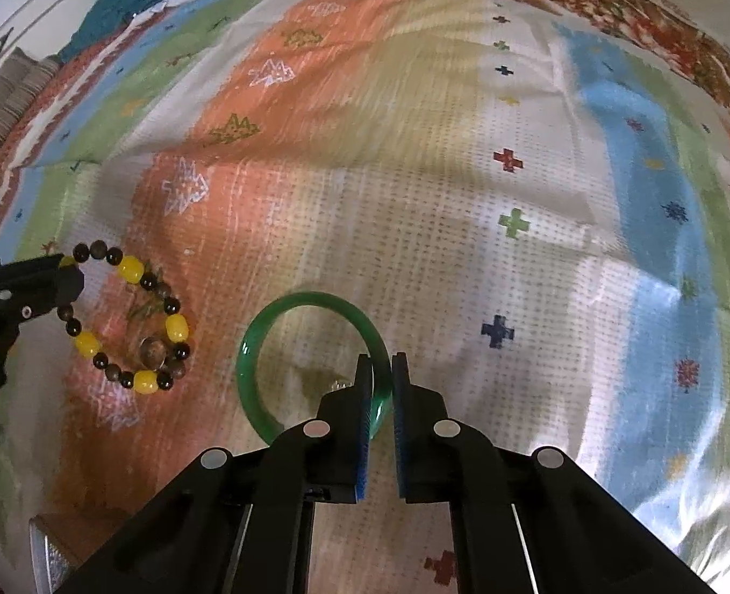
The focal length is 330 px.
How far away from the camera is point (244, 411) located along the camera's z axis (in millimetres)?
138

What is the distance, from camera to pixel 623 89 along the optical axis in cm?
21.9

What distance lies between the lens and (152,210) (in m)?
0.18

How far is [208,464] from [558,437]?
0.14 meters

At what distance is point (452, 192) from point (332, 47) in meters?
0.20

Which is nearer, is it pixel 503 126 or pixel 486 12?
pixel 503 126

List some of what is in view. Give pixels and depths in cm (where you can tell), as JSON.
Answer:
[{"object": "green bangle", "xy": [297, 299]}, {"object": "ring", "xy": [151, 351]}, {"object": "striped cloth", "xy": [495, 203], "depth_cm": 15.6}]

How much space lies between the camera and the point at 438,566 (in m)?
0.11

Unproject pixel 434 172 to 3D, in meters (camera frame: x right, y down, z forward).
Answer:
(0.036, -0.065, 0.162)

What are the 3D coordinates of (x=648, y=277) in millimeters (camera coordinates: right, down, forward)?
(168, -10, 144)

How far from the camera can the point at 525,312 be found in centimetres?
14.8

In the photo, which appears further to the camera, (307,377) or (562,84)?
(562,84)

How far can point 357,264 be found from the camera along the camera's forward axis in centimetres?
16.4

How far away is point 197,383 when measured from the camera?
14.9cm

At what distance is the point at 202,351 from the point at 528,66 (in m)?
0.34

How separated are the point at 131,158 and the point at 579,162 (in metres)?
0.32

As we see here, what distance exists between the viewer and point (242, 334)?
0.516ft

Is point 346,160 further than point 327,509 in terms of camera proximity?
Yes
